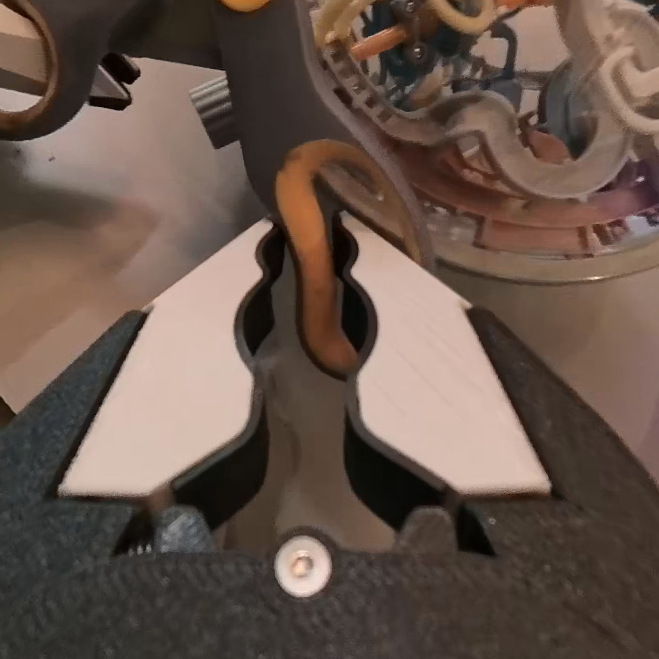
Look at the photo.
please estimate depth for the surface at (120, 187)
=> It's about 0.176 meters away.
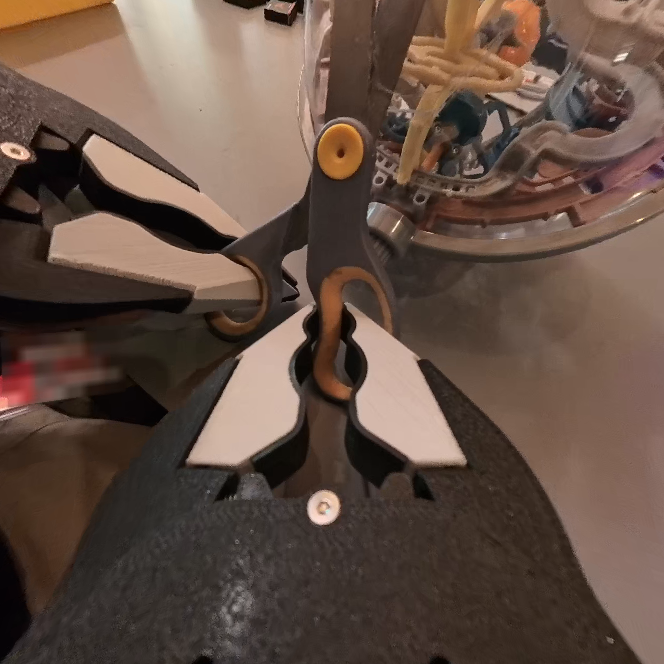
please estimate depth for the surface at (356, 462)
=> It's about 0.076 meters away.
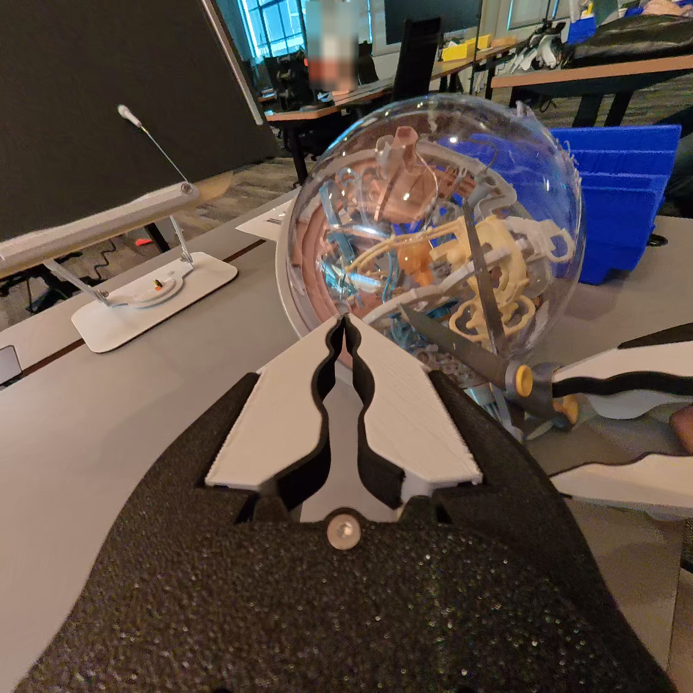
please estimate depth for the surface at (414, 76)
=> It's about 1.775 meters away.
